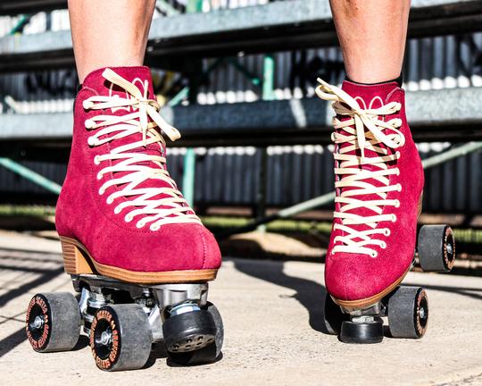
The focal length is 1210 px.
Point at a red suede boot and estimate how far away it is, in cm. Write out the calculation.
Position in the image: (370, 193)
Opposite edges: (367, 307), (374, 86)
Apparent size = √((374 - 367)² + (307 - 86)²) = 221 px
Real size ≈ 23.1 cm
Depth = focal length × real size / apparent size = 1210 × 23.1 / 221 = 126.5 cm
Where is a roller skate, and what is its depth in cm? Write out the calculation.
Position in the image: (128, 239)
Opposite edges: (112, 70), (138, 367)
Apparent size = √((138 - 112)² + (367 - 70)²) = 298 px
Real size ≈ 28.6 cm
Depth = focal length × real size / apparent size = 1210 × 28.6 / 298 = 116.1 cm
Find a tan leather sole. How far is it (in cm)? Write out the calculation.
Position in the image: (92, 266)
Opposite edges: (63, 257), (213, 279)
Apparent size = √((213 - 63)² + (279 - 257)²) = 152 px
Real size ≈ 15.0 cm
Depth = focal length × real size / apparent size = 1210 × 15.0 / 152 = 119.4 cm
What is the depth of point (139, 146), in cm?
118.3
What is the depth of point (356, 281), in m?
1.213
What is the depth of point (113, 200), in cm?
116.5
